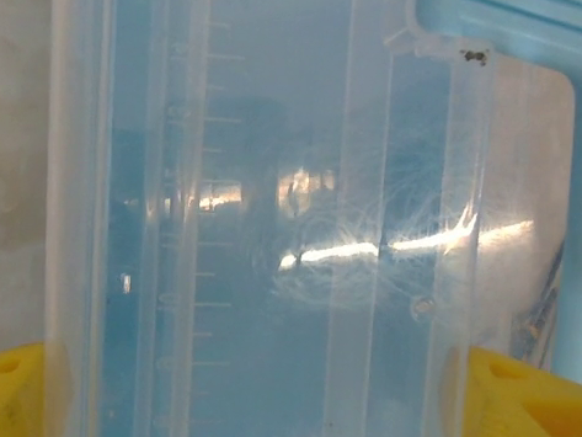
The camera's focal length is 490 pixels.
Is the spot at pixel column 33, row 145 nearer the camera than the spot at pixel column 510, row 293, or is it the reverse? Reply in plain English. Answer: It's the spot at pixel column 33, row 145.
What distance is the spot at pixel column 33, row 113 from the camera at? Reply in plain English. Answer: Close to 17.7 cm.
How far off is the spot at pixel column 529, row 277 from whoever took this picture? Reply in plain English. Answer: Around 40.2 cm.
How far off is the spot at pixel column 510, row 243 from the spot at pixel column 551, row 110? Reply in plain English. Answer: I'd say 11.3 cm.
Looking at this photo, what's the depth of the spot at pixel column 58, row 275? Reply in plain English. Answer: It's roughly 18.0 cm from the lens.
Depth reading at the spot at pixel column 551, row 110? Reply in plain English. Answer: Maybe 39.5 cm.
